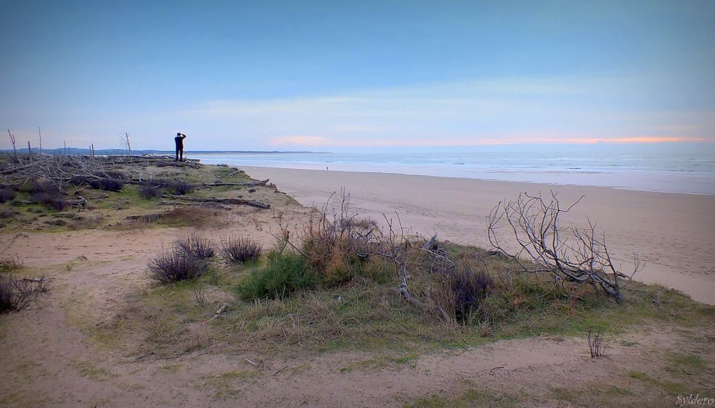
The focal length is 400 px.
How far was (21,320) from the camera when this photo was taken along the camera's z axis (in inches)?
169

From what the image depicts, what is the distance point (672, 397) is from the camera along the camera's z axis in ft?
9.73

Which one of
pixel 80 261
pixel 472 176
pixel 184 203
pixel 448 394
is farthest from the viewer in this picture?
pixel 472 176

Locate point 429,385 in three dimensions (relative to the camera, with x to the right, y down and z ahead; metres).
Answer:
(0.58, 1.46, 3.20)

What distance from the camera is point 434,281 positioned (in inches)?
211

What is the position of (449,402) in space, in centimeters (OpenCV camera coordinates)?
(69, 149, 297)

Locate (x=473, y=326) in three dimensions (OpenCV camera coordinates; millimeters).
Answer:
(1260, 1329, 4301)

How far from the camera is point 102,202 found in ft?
38.3

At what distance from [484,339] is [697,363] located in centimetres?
175

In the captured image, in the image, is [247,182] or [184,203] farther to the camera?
[247,182]

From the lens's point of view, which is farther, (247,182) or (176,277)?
(247,182)

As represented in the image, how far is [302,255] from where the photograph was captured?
5.75 m

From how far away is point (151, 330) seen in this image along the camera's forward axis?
420 centimetres

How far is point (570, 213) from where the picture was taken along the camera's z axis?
12930 millimetres

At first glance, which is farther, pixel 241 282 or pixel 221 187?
pixel 221 187

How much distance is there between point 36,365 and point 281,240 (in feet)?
11.3

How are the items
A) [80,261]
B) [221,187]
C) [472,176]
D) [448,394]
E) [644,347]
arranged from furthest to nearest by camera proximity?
[472,176] > [221,187] > [80,261] > [644,347] > [448,394]

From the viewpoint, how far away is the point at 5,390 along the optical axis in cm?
315

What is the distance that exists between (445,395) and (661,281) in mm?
5109

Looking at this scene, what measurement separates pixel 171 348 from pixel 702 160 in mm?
45186

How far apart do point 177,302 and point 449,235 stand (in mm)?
6537

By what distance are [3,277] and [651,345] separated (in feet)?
24.3

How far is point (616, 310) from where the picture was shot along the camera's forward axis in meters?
4.69
